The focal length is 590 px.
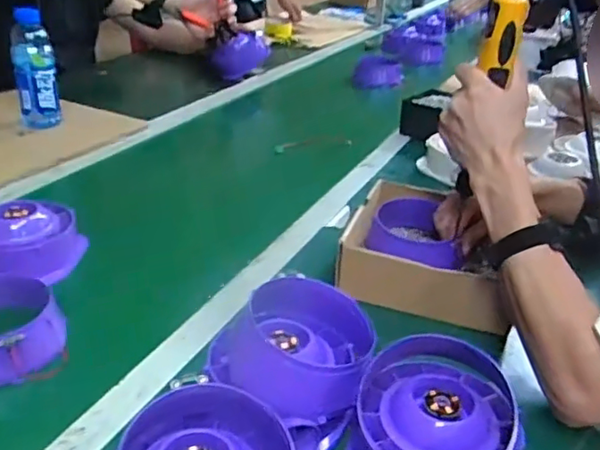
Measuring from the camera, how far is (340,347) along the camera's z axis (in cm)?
54.5

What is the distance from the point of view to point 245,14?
1954 millimetres

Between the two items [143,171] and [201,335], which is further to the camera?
[143,171]

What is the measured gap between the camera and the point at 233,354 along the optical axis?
0.507m

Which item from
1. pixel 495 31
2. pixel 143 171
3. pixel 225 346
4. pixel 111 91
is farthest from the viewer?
pixel 111 91

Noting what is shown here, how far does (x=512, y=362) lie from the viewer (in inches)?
23.75

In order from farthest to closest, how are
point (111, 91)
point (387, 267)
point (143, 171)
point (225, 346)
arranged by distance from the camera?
point (111, 91)
point (143, 171)
point (387, 267)
point (225, 346)

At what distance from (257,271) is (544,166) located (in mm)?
506

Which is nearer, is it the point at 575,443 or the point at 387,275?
the point at 575,443

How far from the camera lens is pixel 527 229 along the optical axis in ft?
1.811

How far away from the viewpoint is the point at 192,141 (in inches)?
53.78

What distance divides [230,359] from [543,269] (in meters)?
0.292

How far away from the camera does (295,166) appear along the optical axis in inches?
51.02

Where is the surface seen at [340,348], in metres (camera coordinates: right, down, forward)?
(0.037, 0.114, 0.545)

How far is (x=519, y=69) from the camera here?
593mm

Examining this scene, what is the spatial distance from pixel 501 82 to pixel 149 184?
87.7 cm

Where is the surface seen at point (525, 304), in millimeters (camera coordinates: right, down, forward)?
(203, 71, 533)

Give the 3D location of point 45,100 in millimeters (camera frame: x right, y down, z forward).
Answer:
(-453, -222, 1059)

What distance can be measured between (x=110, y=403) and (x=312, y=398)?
190mm

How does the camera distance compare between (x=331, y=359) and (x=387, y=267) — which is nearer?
(x=331, y=359)

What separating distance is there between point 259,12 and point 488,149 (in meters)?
1.651

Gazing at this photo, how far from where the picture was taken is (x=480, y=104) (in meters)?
0.591

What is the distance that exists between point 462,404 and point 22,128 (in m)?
0.935
